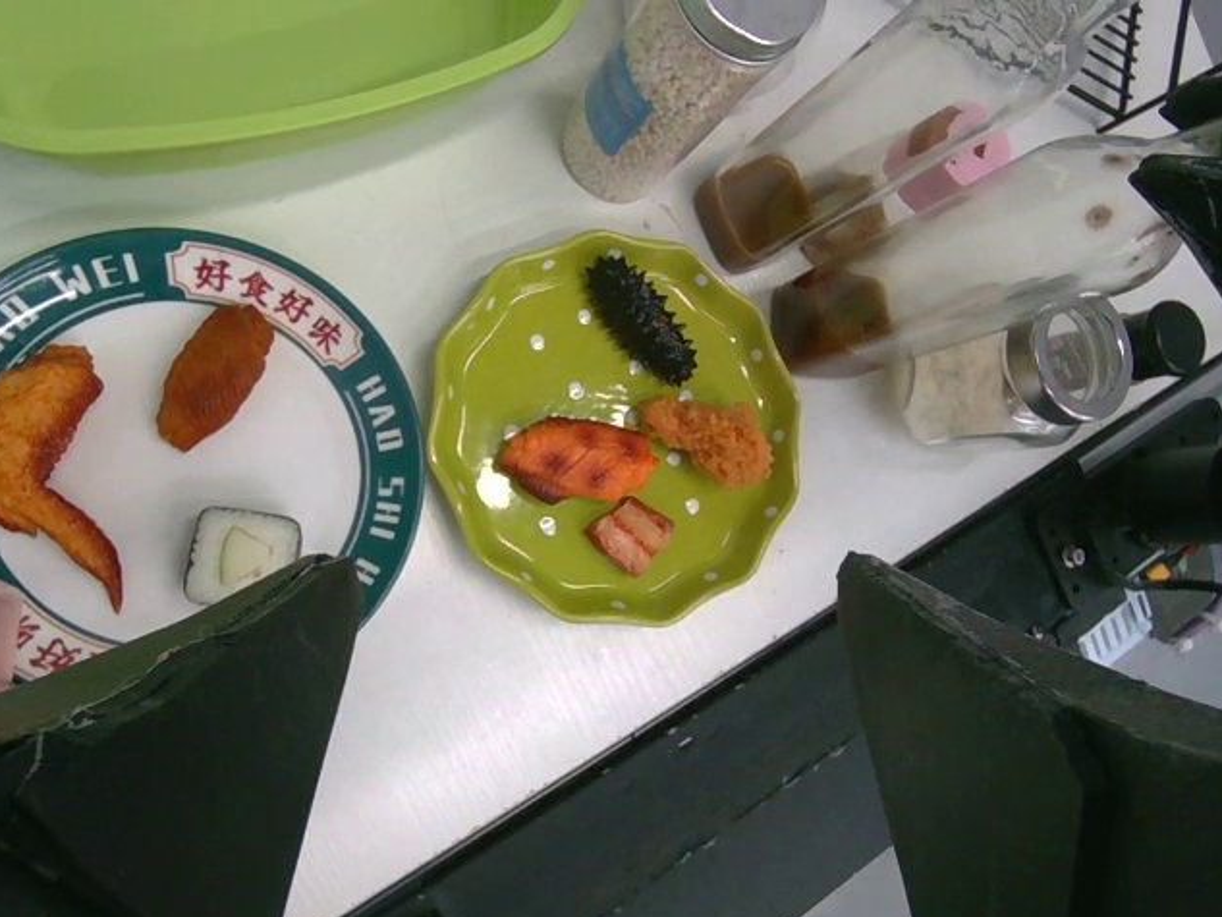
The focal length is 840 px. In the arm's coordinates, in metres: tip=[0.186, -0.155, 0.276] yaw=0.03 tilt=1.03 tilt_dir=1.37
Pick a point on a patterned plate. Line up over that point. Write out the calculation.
Patterned plate: at (315, 454)
Where the gripper would land: (408, 571)
Error right in the image ≈ -0.040 m
Error up in the image ≈ 0.051 m
Image right, in the arm's axes = (cos(yaw), sin(yaw)) = (cos(0.03), sin(0.03)) = (1.000, 0.030)
Image up, in the arm's axes = (-sin(yaw), cos(yaw)) = (-0.030, 1.000)
Move = error right × image right + error up × image up = -0.040 × (1.000, 0.030) + 0.051 × (-0.030, 1.000) = (-0.042, 0.050) m
Goal = tip + move = (0.186, -0.155) + (-0.042, 0.050) = (0.144, -0.105) m
Distance to move = √((-0.042)² + 0.050²) = 0.065 m
Already lined up (within 0.02 m)? 0.065 ≥ 0.02, so no
